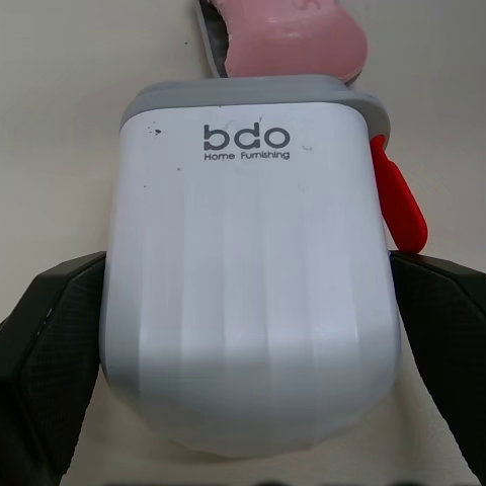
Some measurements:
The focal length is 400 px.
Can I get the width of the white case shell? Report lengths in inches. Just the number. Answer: 2.2
